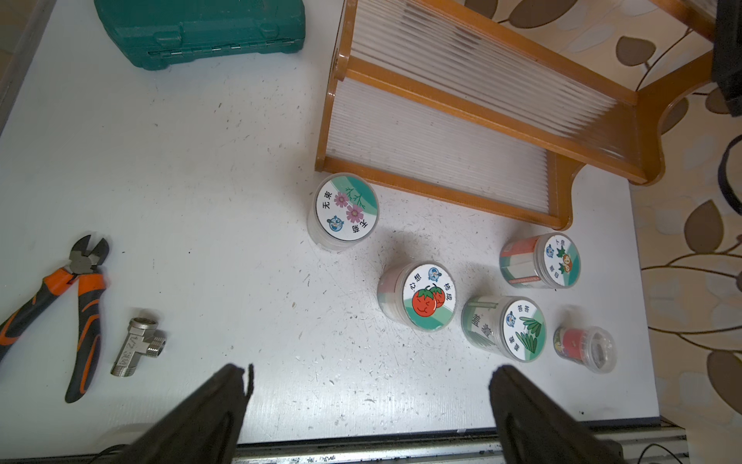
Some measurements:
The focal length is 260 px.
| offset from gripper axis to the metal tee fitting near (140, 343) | 0.25 meters to the left, then 0.14 meters down. |
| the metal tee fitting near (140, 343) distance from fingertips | 0.32 meters. |
